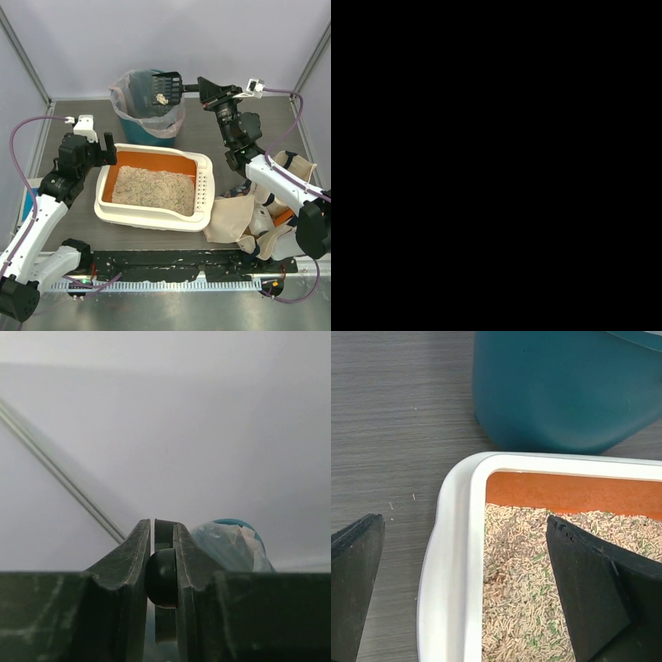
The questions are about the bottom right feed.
State the distance between the gripper fingertips and the teal bin at (x=566, y=384). 138 mm
